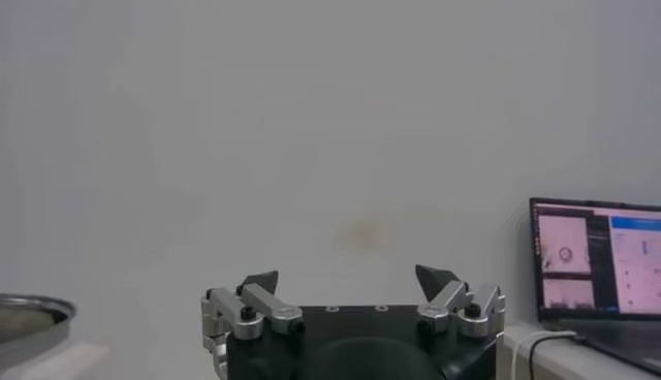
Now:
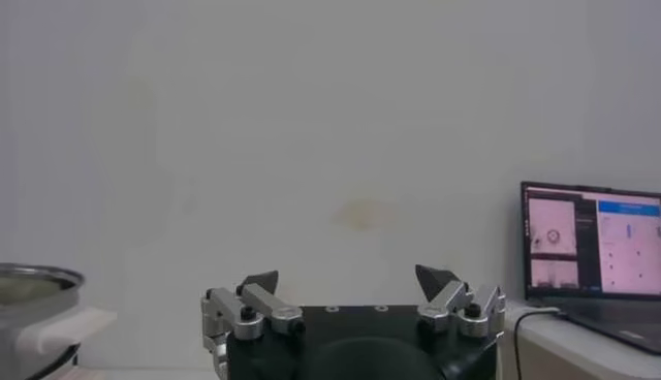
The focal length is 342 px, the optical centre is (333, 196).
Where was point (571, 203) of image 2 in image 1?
[583, 220]
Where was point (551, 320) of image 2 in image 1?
[568, 345]
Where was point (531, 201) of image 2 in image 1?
[541, 218]
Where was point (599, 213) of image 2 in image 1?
[612, 229]
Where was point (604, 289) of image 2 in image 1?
[622, 310]
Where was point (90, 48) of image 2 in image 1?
[93, 70]
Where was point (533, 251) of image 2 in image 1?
[545, 270]
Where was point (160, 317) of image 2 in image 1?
[160, 343]
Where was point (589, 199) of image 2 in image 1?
[601, 215]
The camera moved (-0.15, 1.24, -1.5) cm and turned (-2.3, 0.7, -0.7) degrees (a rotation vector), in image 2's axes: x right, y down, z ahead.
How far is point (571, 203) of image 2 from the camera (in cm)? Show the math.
In image 1: (583, 220)
Lens distortion: small
Without the rotation = (583, 220) rotated by (2.3, -0.7, 0.7) degrees = (576, 209)
Shift in y = 209 − 203 = 6 px, too small to triangulate
Depth by eye ≈ 74.4 cm
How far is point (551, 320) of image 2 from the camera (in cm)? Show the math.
In image 1: (568, 345)
Lens distortion: small
Without the rotation = (568, 345) rotated by (2.3, -0.7, 0.7) degrees = (556, 331)
Shift in y = 331 − 320 = 11 px
Pixels from centre = 331 − 196 = 135 px
Depth = (focal length × move down − pixels from centre × move ahead) ÷ shift = (342 × 1.24 − 135 × (-1.5)) ÷ 11 = (424.08 − (-202.5)) ÷ 11 = 626.58 ÷ 11 = 57.0 cm
